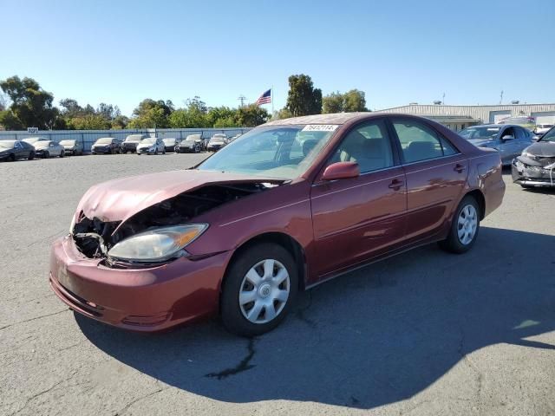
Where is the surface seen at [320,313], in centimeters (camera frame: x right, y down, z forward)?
(36, 89, 360)

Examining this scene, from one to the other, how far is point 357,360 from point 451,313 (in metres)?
1.14

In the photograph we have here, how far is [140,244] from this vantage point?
288 centimetres

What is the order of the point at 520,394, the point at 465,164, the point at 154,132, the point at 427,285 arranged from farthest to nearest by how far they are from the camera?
the point at 154,132 > the point at 465,164 > the point at 427,285 > the point at 520,394

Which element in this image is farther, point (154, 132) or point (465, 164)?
point (154, 132)

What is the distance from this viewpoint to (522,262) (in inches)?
188

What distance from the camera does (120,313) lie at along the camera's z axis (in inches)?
110

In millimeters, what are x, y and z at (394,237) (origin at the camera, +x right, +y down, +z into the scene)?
(1122, 279, 4113)

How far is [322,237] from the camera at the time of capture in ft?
11.4

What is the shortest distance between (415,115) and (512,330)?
8.07 ft

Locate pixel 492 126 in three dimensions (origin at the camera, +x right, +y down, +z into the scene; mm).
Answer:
(7088, -2678, 14125)

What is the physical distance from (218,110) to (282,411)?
263 ft

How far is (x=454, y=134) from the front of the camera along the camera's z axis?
197 inches

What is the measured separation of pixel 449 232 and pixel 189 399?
350 cm

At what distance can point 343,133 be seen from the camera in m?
3.85

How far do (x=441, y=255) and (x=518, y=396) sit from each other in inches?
105

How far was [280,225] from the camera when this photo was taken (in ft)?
10.5

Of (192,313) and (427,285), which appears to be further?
(427,285)

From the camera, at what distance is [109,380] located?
2.70 metres

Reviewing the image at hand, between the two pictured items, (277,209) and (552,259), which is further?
(552,259)

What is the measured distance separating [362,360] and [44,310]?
107 inches

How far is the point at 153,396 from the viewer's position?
2.54 metres

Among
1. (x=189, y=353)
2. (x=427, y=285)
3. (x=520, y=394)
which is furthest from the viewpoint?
(x=427, y=285)
